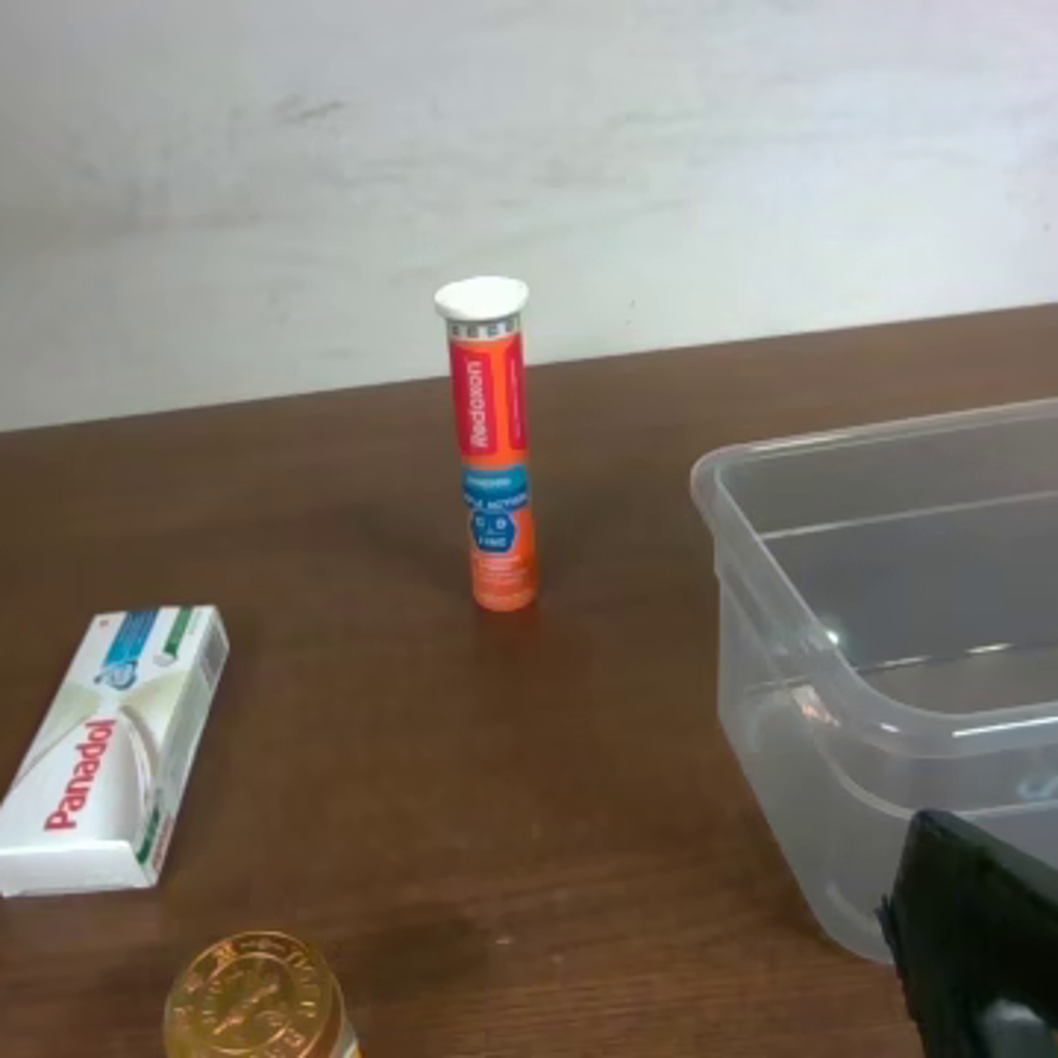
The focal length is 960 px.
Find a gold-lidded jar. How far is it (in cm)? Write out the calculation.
Location: (257, 1009)
Endpoints: (171, 994), (339, 994)
Size in pixels = 339 − 171 = 168 px
Real size ≈ 3.8 cm
Depth = focal length × real size ÷ size in pixels = 960 × 3.8 ÷ 168 = 21.7 cm
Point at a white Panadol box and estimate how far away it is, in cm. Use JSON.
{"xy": [80, 827], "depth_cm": 29.4}
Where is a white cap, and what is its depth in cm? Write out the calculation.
Location: (480, 298)
Endpoints: (436, 299), (524, 299)
Size in pixels = 524 − 436 = 88 px
Real size ≈ 3.2 cm
Depth = focal length × real size ÷ size in pixels = 960 × 3.2 ÷ 88 = 34.9 cm
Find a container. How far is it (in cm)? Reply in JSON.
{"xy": [1047, 589], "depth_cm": 33.8}
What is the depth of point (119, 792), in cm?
30.6
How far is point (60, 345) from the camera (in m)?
0.599
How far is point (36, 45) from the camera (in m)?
0.513
